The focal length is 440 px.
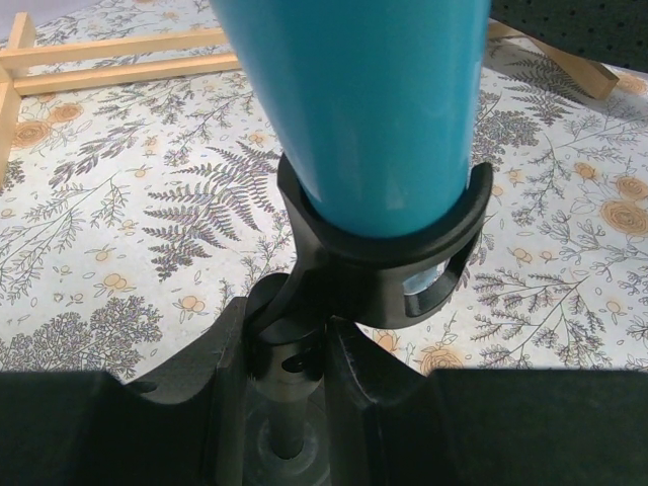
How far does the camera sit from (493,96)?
1.529ft

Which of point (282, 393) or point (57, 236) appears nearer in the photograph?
point (282, 393)

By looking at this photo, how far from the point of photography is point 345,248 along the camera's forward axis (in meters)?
0.088

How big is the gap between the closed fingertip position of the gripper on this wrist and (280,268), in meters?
0.168

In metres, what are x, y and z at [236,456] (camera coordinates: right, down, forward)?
(-0.019, 0.046, 0.092)

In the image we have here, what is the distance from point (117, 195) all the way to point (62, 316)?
0.112m

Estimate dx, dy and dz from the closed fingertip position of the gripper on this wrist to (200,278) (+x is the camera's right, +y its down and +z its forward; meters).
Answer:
(-0.076, 0.005, 0.156)

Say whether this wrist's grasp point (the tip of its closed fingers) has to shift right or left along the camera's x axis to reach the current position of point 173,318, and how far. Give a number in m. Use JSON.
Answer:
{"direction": "left", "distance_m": 0.089}

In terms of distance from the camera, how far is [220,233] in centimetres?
33.1

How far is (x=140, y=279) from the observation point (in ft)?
0.987

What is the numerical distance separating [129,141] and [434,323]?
1.007 feet

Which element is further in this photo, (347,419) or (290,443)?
(290,443)

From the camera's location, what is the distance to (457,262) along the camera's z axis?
0.108 meters

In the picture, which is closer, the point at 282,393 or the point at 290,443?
the point at 282,393

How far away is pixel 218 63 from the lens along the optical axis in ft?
1.482

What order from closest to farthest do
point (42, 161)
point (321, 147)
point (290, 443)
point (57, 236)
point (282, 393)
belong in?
point (321, 147)
point (282, 393)
point (290, 443)
point (57, 236)
point (42, 161)

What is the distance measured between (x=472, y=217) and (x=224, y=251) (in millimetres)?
253

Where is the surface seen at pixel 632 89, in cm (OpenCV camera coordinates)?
(33.3, -16.6, 49.0)

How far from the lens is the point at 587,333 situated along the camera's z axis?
0.302m

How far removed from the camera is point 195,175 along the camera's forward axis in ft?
1.206

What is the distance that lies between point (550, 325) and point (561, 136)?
0.717 feet

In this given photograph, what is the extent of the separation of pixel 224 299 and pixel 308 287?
0.204 meters

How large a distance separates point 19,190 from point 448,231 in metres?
0.378

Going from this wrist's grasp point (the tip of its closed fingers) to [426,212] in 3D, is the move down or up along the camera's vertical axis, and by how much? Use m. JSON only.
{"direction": "up", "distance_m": 0.026}

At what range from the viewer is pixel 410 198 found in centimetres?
8.1

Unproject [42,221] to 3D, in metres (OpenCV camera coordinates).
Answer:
(-0.221, -0.017, 0.326)

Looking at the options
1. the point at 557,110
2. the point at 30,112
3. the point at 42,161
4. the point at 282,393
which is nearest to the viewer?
the point at 282,393
